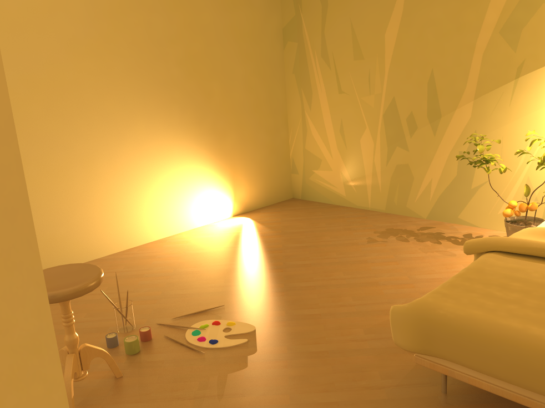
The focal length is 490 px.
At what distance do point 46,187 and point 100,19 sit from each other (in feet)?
4.40

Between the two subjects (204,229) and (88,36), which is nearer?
(88,36)

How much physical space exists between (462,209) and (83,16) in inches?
132

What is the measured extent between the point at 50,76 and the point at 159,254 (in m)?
1.55

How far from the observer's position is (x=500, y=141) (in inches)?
135

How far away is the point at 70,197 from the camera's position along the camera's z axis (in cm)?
373

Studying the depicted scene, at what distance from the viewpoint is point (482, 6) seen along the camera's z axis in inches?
144

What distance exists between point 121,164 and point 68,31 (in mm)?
1062

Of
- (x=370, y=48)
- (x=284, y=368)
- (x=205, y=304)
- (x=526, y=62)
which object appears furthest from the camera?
(x=370, y=48)

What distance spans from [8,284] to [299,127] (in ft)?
16.6

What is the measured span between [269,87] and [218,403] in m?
3.62

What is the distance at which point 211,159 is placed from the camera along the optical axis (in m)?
4.63

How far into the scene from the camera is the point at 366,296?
294 cm

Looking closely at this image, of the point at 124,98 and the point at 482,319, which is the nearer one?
the point at 482,319

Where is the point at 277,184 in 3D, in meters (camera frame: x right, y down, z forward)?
(0.05, -0.21, 5.30)

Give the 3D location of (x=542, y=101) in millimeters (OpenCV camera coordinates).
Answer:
(1918, -728, 3506)

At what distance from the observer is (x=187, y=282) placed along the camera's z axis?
333 centimetres

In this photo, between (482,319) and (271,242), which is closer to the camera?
(482,319)

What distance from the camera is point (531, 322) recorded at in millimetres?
1691

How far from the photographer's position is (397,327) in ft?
6.29

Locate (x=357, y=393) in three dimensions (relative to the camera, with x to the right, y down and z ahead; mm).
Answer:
(353, 790, 2058)

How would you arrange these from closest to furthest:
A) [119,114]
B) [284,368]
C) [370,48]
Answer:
[284,368]
[119,114]
[370,48]

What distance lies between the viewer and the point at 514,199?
3.80 m
